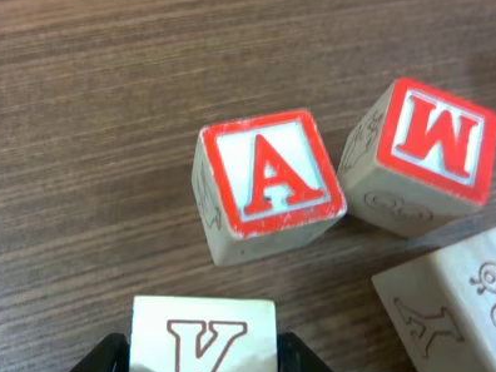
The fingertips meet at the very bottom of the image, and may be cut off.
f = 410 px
Lateral offset, tool tip to the red marking near [331, 209]? Answer: right 3.0cm
Lateral offset, tool tip to the cube near [486, 312]? Answer: right 6.5cm
Please tell me how far I should go up or down in the end effector's frame to center on the cube near [486, 312]. Answer: up 1.2cm
Please report the up or down distance, in the wrist camera image, between the gripper's pointing line and the red marking near [331, 209]. Answer: up 3.1cm
Looking down the gripper's axis, how far ahead of the tips is the red marking near [331, 209]? Answer: 1.5cm
